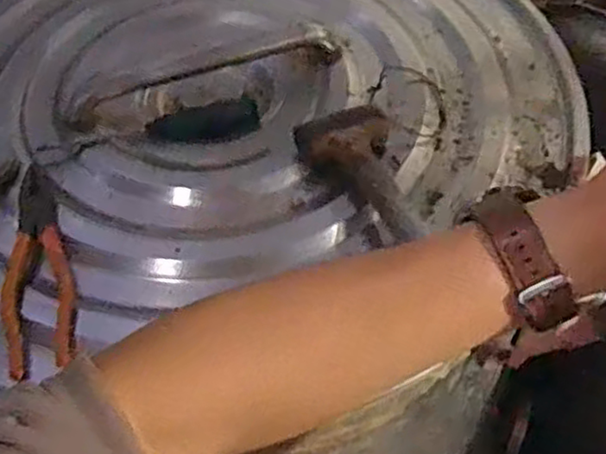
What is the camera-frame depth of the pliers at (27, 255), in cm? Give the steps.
Opposite edges: (27, 168), (26, 378)
Real span across the line of sight ≈ 16.5 cm
Apparent span = √((27 − 26)² + (378 − 168)²) = 210 px
Focal length ≈ 680 px
Distance = focal length × real span ÷ apparent span = 680 × 16.5 ÷ 210 = 53.4 cm
